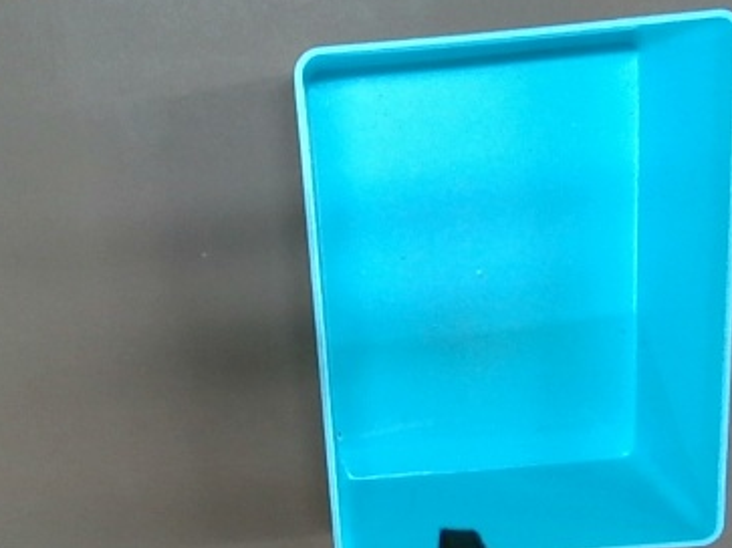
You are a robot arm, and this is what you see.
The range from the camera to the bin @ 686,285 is 511 mm.
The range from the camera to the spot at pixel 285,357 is 558 mm.
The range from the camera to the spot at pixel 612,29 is 446 mm.
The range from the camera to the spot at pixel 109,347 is 542 mm.
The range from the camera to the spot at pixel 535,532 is 523 mm.
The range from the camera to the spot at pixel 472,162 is 540 mm.
